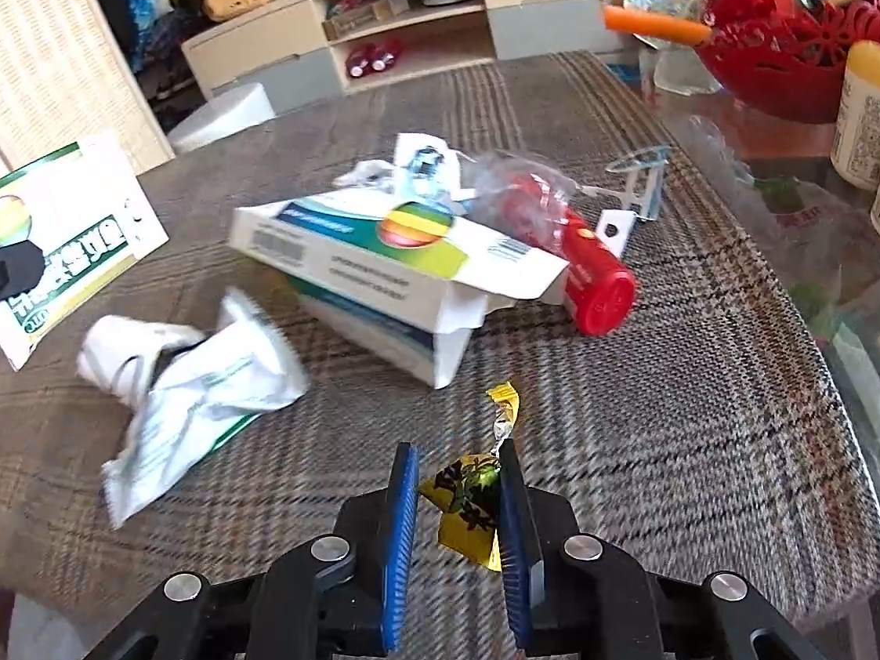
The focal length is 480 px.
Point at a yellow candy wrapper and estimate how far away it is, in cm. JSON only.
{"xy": [465, 488], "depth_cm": 10.4}
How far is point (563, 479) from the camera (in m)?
0.171
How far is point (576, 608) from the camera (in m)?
0.065
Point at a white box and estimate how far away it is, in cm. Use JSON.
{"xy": [400, 276], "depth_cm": 18.8}
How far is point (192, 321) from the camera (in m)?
0.286
